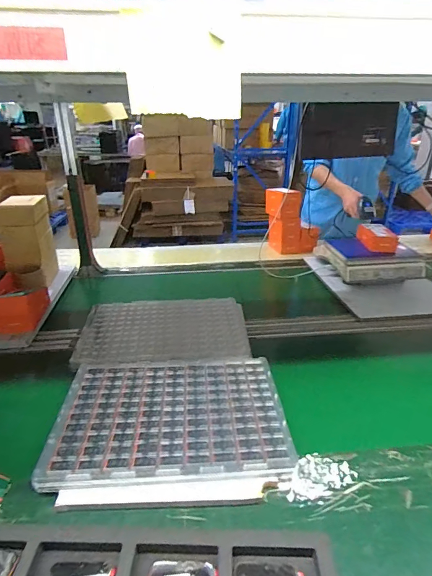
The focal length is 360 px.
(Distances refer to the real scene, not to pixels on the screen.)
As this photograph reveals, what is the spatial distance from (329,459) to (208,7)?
723 mm

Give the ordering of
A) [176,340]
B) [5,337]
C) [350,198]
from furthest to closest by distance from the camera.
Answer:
[350,198]
[5,337]
[176,340]

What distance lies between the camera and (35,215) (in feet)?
4.042

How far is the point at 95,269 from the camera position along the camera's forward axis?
4.794ft

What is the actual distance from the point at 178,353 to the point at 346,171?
1.350 meters

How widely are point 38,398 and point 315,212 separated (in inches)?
56.76

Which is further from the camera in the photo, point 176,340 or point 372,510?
point 176,340

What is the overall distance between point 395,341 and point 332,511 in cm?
75.8

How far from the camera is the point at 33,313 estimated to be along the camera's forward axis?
1.103 m

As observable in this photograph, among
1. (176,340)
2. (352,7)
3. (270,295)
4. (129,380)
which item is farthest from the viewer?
(270,295)

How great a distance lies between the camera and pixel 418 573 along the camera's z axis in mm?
527

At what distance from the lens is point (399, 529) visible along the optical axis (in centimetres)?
57.9

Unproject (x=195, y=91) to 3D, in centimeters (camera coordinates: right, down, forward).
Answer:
(-2.3, -21.6, 39.4)

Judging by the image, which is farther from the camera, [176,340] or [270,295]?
[270,295]

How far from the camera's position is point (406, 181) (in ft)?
6.097

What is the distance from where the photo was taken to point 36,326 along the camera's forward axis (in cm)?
112.3

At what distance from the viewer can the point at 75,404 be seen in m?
0.764

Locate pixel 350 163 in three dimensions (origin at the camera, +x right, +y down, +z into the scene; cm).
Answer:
(65.9, -60.7, 175.3)

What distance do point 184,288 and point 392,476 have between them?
3.948ft

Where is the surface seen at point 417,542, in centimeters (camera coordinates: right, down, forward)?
(31.7, 40.0, 56.4)

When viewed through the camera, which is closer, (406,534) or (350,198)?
(406,534)

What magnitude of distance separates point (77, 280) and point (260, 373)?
0.931 m

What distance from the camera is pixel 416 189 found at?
1.849 metres
